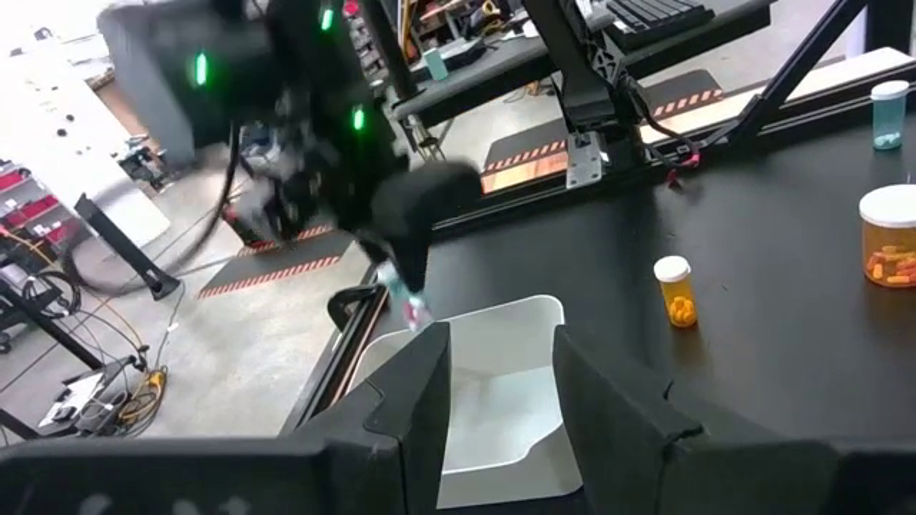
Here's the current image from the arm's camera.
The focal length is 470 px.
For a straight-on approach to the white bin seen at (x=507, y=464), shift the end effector 20 millimetres to the right and 181 millimetres down.
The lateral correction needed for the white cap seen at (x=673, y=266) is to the right.
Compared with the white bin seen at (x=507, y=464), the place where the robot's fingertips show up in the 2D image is higher.
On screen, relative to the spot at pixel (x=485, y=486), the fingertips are higher.
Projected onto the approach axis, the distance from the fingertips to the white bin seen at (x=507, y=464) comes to 151 millimetres.
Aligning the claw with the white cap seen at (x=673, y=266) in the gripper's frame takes 165 millimetres to the right and 80 millimetres down.
